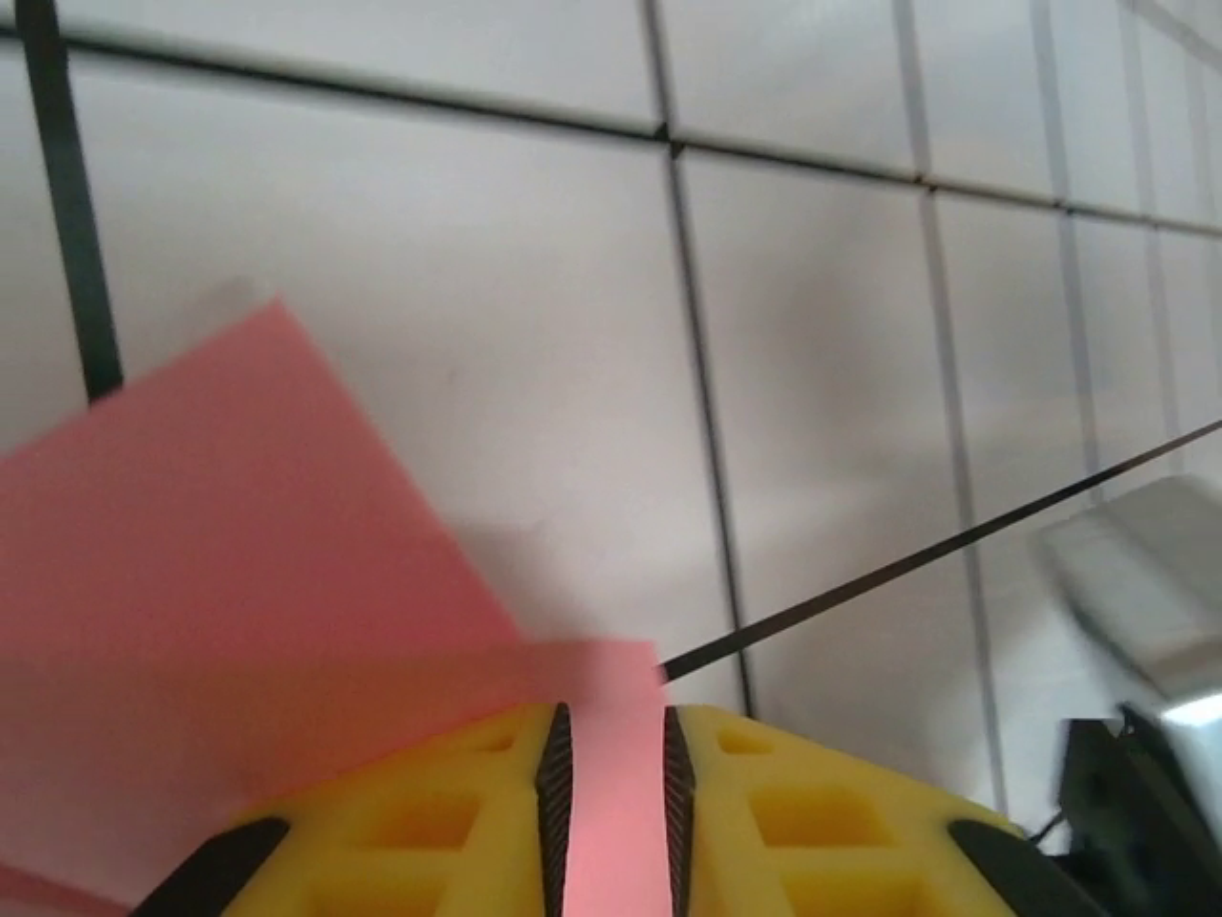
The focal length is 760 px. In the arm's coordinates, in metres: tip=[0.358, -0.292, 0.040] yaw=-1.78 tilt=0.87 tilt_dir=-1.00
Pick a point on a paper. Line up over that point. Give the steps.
Paper: pixel (249, 574)
Where the gripper would land: (490, 699)
Gap right in the picture: about -0.036 m
Gap up in the picture: about 0.020 m
Picture right, in the arm's axes = (cos(yaw), sin(yaw)) = (cos(-1.78), sin(-1.78)) = (-0.208, -0.978)
Picture up, in the arm's axes = (-sin(yaw), cos(yaw)) = (0.978, -0.208)
Move = gap right * picture right + gap up * picture up = -0.036 * (-0.208, -0.978) + 0.020 * (0.978, -0.208) = (0.027, 0.031) m
Target = tip + move = (0.358, -0.292) + (0.027, 0.031) = (0.385, -0.261) m
Distance to move = sqrt(0.027^2 + 0.031^2) = 0.041 m
Lined up before moving (within 0.02 m)? 0.041 >= 0.02, so no
